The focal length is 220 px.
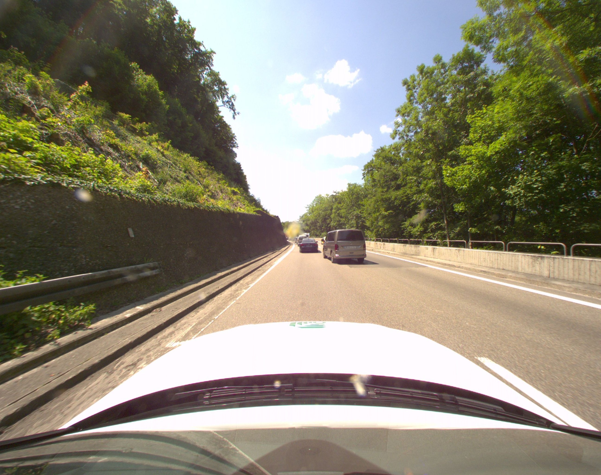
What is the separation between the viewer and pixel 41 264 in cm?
375

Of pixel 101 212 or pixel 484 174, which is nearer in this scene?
pixel 101 212

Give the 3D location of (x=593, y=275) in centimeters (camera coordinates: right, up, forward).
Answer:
(784, -106, 611)

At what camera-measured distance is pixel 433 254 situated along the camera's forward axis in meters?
13.8

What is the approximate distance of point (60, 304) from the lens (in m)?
3.34

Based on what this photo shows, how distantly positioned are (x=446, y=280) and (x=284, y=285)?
5451 millimetres

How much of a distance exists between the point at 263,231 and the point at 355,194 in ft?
107

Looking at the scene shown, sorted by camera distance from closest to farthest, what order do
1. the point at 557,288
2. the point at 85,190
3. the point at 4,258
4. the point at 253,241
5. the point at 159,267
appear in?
1. the point at 4,258
2. the point at 85,190
3. the point at 159,267
4. the point at 557,288
5. the point at 253,241

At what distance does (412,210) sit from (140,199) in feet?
108

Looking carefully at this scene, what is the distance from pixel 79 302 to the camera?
3632 millimetres

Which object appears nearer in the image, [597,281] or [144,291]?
[144,291]

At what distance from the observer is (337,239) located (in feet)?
40.0

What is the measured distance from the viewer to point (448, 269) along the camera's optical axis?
10.0 meters

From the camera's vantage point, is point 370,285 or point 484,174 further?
point 484,174

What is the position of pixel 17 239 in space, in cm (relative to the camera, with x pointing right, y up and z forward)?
(-470, -6, 368)

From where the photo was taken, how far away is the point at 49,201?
4.06 m

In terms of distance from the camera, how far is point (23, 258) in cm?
366

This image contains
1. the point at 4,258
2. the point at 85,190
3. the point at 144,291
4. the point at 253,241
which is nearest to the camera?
the point at 4,258

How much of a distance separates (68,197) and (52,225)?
57 cm

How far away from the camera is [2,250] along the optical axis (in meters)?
3.63

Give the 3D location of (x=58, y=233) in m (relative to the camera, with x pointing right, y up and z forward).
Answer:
(-4.34, 0.04, 3.97)

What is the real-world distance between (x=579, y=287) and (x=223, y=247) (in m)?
12.1

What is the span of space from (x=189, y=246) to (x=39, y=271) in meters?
4.03
